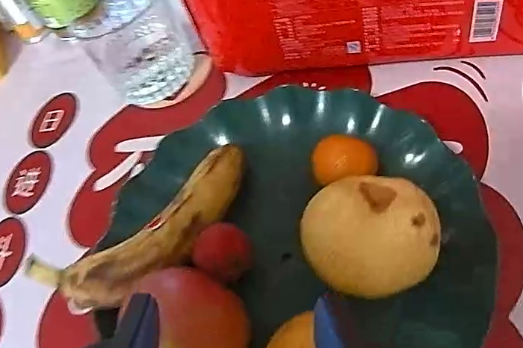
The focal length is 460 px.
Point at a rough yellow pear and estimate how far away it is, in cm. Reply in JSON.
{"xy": [368, 233], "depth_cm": 20.6}
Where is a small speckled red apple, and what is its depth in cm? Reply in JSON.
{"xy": [223, 253], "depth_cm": 24.9}
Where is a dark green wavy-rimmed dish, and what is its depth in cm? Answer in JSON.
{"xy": [435, 324], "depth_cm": 22.0}
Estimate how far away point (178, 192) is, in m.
0.305
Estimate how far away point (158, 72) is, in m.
0.355
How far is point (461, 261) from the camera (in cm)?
22.7
